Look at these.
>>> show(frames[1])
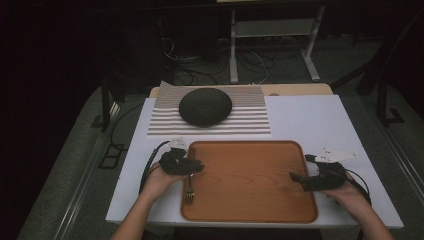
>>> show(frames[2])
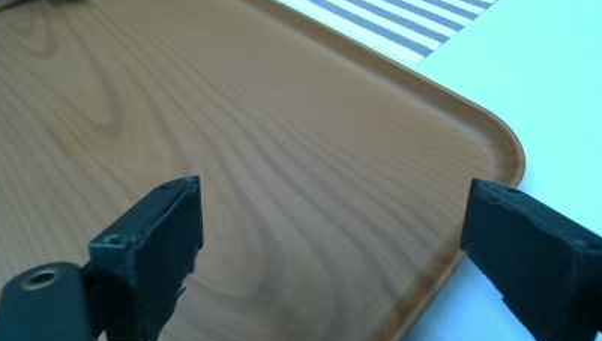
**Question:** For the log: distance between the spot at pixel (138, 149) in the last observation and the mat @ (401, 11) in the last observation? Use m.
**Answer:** 0.22 meters

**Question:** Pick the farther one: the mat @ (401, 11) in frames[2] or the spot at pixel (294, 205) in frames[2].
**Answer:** the mat @ (401, 11) in frames[2]

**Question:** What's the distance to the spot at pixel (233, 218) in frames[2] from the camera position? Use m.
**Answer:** 0.14 meters

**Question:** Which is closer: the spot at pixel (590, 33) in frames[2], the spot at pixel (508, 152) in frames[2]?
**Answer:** the spot at pixel (508, 152) in frames[2]

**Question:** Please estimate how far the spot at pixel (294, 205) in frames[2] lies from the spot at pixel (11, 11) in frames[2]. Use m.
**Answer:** 0.28 meters

